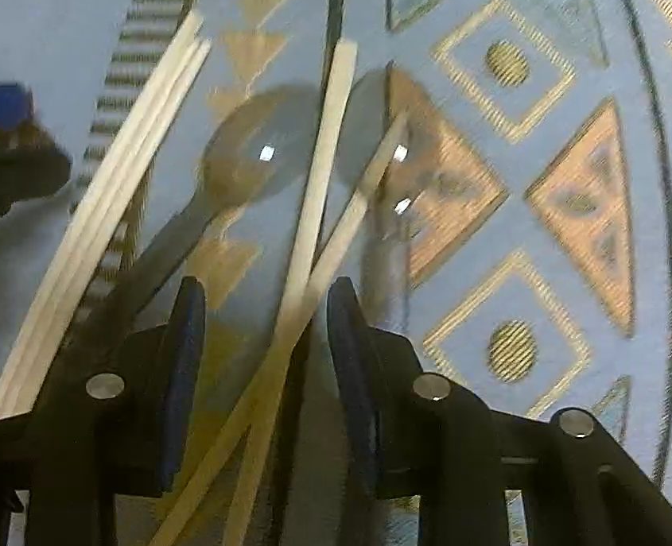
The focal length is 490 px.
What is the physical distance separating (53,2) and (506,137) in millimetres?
214

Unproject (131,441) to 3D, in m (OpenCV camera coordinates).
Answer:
(-0.032, 0.029, 0.071)

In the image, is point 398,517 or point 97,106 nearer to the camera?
point 398,517

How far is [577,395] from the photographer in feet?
0.483

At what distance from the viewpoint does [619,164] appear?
159mm

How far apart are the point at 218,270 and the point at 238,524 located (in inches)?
3.38

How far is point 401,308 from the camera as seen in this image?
0.154 meters

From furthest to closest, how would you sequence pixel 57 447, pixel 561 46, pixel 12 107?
pixel 561 46 > pixel 12 107 > pixel 57 447

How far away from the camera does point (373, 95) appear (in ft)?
0.544

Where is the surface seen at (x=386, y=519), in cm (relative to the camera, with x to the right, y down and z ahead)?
(1.8, 8.0, 14.3)

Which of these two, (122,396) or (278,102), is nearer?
(122,396)

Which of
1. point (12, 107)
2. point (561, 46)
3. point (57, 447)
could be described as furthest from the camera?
point (561, 46)

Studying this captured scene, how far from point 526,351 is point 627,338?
40 millimetres

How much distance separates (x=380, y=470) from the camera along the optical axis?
2.97 inches

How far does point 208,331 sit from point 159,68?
10.2 cm

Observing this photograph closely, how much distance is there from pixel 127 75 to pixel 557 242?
0.174m

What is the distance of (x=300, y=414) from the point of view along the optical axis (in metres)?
0.149

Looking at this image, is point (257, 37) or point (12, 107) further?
point (257, 37)

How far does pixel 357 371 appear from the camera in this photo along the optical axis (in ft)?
0.310

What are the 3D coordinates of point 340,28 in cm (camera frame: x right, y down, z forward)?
(0.4, -9.3, 17.1)

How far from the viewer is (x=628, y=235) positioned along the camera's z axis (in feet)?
0.508

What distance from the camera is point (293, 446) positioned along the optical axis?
0.485ft

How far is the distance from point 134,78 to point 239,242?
0.083 m
